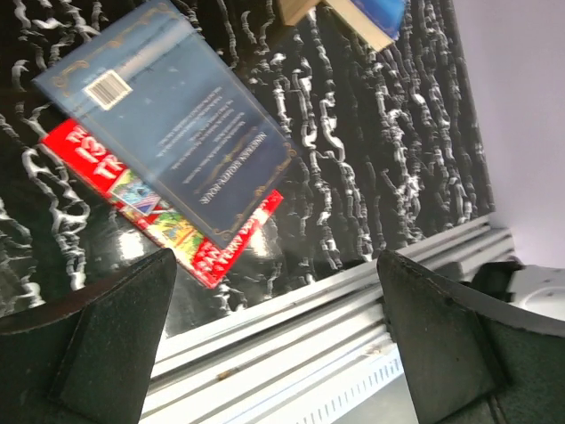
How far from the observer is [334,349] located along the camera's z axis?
17.36 inches

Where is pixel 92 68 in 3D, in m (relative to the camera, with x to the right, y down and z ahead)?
(-0.161, -0.121, 0.292)

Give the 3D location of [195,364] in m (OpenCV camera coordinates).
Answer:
(-0.088, 0.154, 0.347)

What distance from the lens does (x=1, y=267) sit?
272 millimetres

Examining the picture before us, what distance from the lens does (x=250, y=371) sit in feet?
1.236

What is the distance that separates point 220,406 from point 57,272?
20.6cm

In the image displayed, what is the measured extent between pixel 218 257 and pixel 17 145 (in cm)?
19.7

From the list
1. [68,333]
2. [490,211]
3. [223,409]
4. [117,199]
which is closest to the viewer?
[68,333]

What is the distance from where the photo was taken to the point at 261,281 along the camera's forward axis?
39.5cm

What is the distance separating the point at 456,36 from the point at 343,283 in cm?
56.9

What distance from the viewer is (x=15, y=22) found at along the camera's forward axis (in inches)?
11.63

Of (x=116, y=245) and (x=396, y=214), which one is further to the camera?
(x=396, y=214)

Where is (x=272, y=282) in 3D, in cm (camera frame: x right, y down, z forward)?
(-1.1, 8.2, 40.3)

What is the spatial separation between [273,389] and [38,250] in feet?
0.904

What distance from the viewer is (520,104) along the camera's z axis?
0.643 metres

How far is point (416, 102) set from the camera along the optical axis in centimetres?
59.2

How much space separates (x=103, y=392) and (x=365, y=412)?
0.458m

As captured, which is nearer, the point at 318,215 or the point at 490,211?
the point at 318,215

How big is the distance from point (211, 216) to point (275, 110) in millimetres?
172

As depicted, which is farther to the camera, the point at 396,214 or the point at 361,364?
the point at 396,214

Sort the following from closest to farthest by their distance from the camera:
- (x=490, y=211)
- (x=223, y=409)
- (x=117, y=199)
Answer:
1. (x=117, y=199)
2. (x=223, y=409)
3. (x=490, y=211)

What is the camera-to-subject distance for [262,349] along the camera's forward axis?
0.388 meters

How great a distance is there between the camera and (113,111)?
297 millimetres
